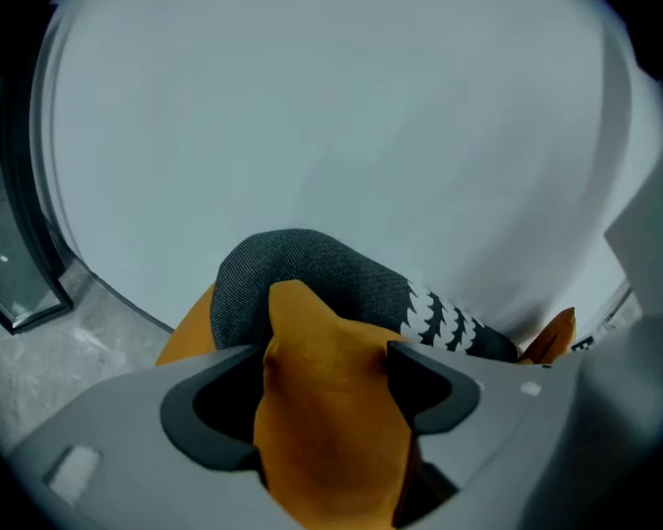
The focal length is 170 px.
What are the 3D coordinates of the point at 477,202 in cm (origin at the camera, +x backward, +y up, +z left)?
(-13.8, 6.6, -15.3)

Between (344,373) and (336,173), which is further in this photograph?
(336,173)

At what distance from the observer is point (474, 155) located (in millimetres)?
112

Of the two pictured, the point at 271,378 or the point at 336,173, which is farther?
the point at 336,173

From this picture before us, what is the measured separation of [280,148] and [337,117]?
0.054 meters

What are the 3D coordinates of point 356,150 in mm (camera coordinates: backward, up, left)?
(-124, 96, -21)

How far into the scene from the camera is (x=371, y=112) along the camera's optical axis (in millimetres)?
107

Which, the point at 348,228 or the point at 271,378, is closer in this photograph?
the point at 271,378

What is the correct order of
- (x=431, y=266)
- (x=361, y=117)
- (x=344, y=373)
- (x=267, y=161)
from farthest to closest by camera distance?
(x=431, y=266)
(x=267, y=161)
(x=361, y=117)
(x=344, y=373)

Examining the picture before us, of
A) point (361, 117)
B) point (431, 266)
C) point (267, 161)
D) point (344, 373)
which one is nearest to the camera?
point (344, 373)

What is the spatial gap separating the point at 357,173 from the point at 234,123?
0.402 feet

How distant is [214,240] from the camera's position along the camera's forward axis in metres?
0.169

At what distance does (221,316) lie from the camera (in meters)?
0.109

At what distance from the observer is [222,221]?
16.2 centimetres

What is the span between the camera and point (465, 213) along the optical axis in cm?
14.6

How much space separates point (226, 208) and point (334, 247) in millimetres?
124

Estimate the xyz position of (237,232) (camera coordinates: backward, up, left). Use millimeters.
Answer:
(-167, 35, 102)

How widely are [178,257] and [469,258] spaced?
0.364m

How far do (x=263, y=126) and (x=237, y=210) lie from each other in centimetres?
8.5

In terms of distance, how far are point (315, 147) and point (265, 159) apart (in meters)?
0.046

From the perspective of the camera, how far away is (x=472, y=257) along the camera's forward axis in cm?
16.4

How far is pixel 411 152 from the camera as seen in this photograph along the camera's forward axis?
12.0 cm

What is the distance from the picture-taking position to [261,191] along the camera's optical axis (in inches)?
5.81
